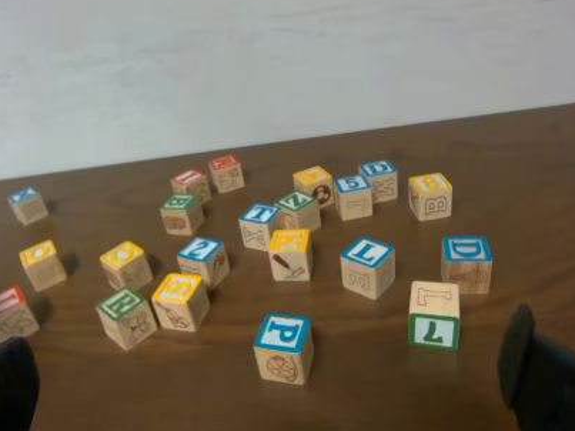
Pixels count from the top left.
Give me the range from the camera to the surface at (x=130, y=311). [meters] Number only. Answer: 0.326
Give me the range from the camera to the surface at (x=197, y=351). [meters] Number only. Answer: 0.326
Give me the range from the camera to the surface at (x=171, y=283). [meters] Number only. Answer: 0.346
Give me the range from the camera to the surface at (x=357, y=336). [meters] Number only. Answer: 0.322
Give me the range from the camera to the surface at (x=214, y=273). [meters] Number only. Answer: 0.377
